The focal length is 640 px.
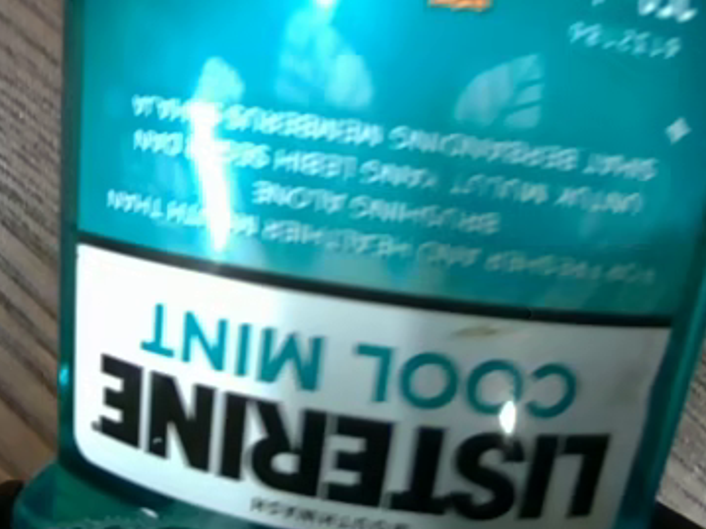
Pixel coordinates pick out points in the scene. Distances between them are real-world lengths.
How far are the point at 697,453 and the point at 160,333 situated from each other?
0.268 feet

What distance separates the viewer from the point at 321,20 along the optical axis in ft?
0.168

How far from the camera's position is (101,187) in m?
0.060

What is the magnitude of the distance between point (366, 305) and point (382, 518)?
0.021 meters

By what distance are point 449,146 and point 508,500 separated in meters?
0.034

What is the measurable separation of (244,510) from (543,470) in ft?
0.095

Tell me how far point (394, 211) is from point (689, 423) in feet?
0.222

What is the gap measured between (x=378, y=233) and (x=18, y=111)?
65 millimetres

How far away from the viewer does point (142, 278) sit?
0.059m

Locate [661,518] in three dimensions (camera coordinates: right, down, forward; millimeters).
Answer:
(39, 32, 82)

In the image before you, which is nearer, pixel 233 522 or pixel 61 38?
pixel 233 522

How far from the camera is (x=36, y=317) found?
0.320 ft

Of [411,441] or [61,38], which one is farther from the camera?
[61,38]

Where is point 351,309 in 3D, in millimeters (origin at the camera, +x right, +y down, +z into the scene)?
(0, 4, 56)

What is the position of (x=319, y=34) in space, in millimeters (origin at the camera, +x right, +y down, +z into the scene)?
(-3, -18, 51)

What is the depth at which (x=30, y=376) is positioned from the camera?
0.327ft

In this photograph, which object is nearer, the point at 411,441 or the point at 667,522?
the point at 411,441

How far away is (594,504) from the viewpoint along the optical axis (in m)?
0.064

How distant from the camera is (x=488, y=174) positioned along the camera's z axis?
2.13 inches

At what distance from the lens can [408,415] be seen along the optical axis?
5.8 centimetres

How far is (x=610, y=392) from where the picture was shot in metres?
0.061
